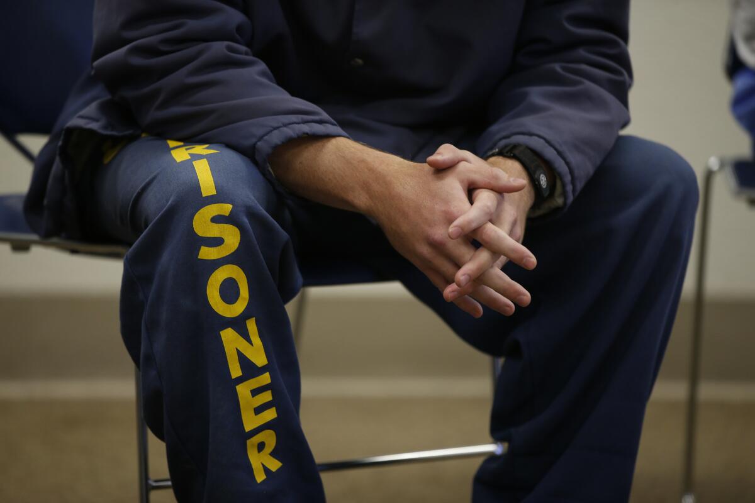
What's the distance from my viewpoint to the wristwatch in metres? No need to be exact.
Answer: Depth: 1.3 metres.
